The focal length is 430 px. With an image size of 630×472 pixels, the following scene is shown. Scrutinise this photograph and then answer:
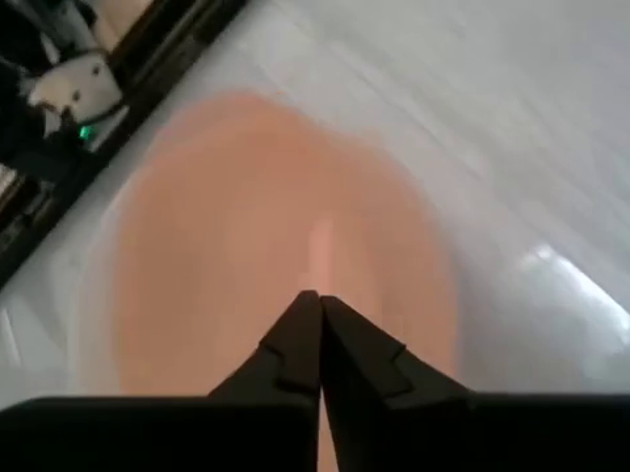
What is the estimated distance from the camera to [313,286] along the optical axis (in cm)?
25.5

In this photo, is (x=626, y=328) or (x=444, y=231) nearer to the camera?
(x=626, y=328)

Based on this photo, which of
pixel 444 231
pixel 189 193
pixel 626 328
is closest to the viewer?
pixel 626 328

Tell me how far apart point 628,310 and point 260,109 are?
24.5cm

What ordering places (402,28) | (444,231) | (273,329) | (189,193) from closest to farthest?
(273,329) < (444,231) < (402,28) < (189,193)

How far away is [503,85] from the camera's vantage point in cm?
23.8

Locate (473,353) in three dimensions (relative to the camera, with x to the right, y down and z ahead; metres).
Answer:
(0.077, 0.057, 0.214)

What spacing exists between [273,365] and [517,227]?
0.19m

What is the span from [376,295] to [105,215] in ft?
0.85

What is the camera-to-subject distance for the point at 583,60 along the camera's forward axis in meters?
0.22

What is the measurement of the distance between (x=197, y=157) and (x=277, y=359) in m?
0.28

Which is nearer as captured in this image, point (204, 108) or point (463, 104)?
point (463, 104)

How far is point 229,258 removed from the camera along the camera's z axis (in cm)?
28.7

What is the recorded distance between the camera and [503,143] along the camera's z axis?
0.23 meters

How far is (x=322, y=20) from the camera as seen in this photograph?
305 mm

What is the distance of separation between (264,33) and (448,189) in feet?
0.64

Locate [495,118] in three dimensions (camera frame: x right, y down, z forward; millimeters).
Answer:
(96, -63, 236)

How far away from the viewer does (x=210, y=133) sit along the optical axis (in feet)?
1.07

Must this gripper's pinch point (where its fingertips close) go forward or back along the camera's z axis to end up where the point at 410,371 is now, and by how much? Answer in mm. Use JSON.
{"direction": "back", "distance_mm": 43}

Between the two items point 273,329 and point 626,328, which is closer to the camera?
point 273,329

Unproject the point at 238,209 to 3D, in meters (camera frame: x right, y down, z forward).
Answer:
(-0.054, -0.019, 0.293)

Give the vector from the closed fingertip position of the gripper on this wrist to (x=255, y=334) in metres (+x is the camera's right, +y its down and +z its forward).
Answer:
(-0.039, 0.043, 0.155)

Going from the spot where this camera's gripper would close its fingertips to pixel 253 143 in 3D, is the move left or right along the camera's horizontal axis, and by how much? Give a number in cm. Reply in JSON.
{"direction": "left", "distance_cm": 4.5}

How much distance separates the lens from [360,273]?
24.6 centimetres

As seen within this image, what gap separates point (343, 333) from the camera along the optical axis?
0.08 meters

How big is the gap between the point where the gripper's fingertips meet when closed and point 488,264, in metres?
0.14

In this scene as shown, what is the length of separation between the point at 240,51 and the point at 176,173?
110 millimetres
